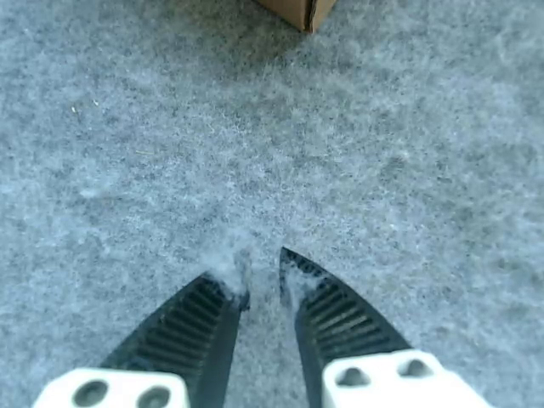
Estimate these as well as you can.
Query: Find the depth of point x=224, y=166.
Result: 133 mm
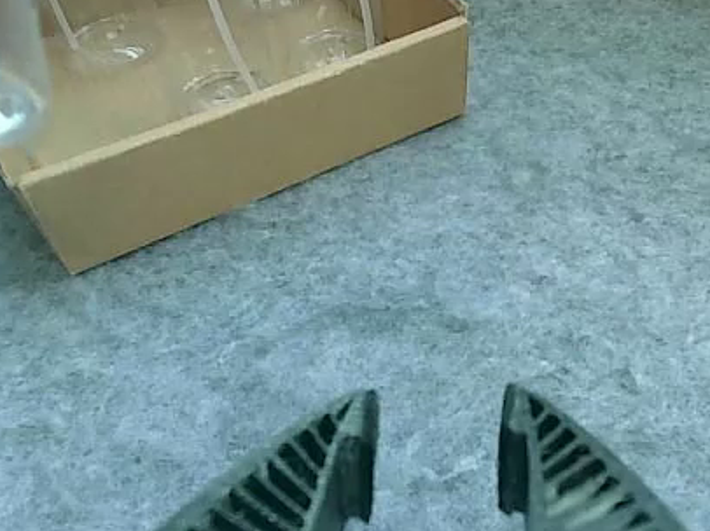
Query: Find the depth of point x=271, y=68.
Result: 322 mm
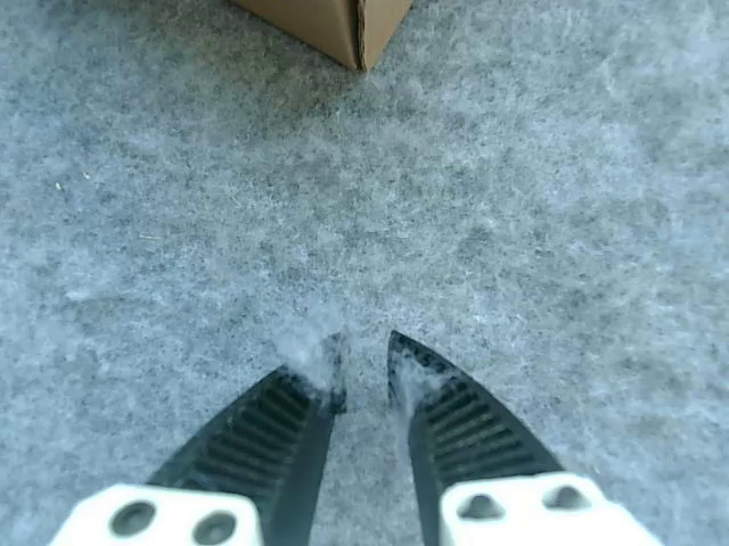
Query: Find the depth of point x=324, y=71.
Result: 137 mm
